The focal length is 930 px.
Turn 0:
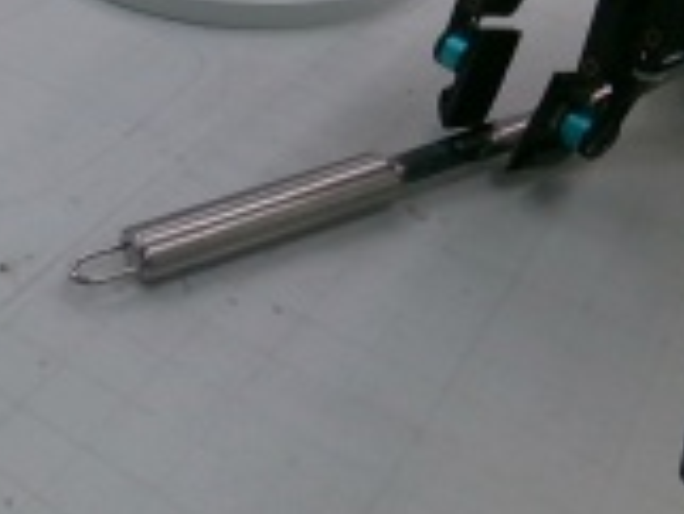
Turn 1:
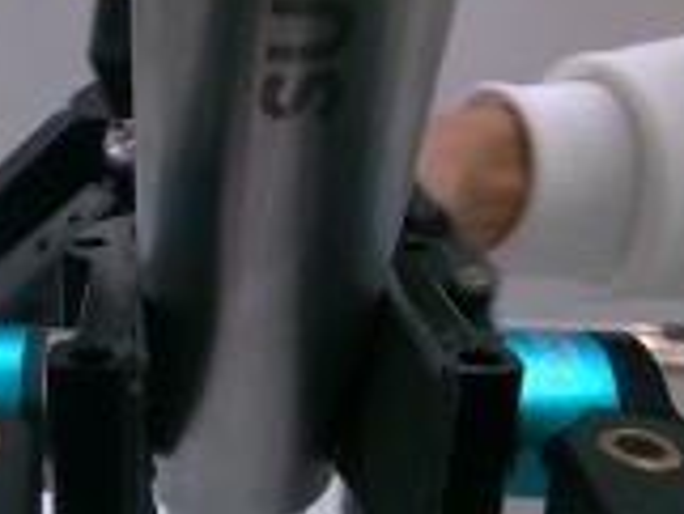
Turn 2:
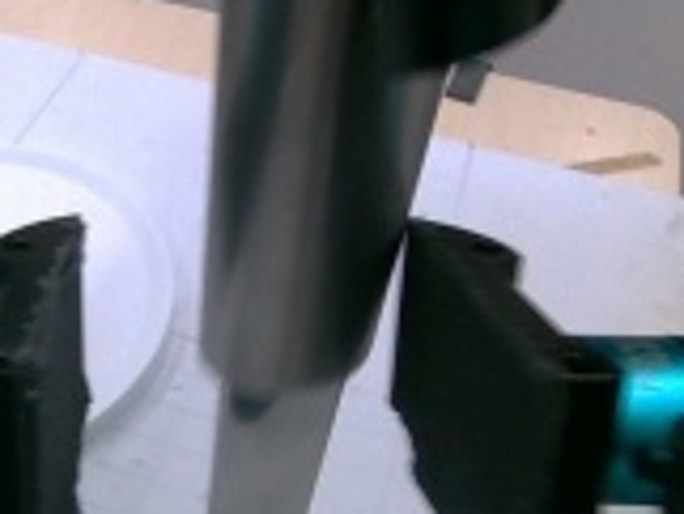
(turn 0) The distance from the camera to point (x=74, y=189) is 32 cm.
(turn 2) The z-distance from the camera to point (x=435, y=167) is 56 cm.
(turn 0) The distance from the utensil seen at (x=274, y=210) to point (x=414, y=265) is 5 cm.
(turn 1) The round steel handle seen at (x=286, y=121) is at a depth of 7 cm.
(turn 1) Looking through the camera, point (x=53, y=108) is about 195 cm away.
